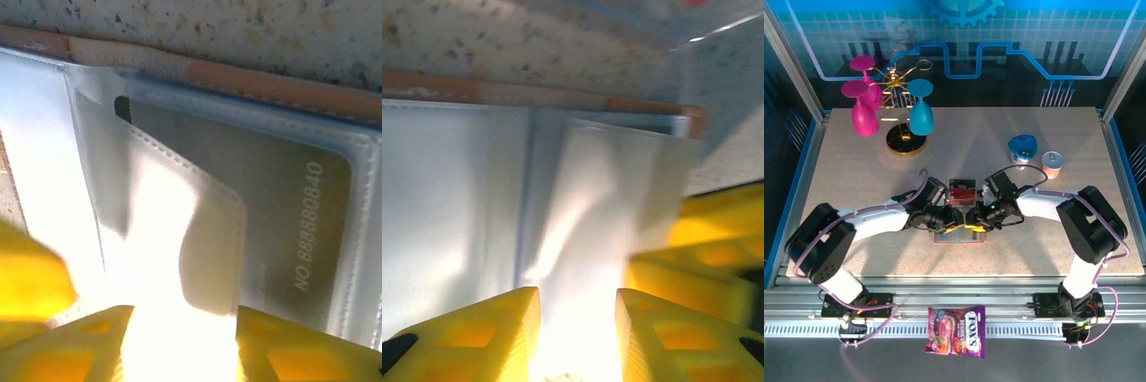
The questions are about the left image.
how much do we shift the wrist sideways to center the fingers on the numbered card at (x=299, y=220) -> That's 1 in right.
